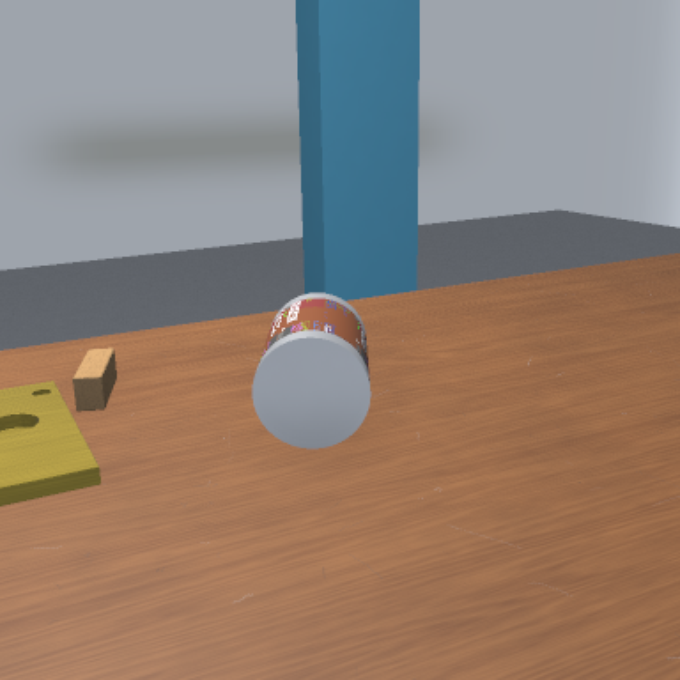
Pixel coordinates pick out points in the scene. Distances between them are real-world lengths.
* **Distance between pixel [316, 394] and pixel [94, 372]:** 169 millimetres
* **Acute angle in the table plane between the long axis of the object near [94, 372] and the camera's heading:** 8°
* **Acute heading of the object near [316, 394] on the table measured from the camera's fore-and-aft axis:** 1°
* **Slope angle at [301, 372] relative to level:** 90°
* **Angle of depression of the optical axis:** 17°
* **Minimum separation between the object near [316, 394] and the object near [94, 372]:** 109 millimetres
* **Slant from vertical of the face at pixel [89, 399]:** 0°
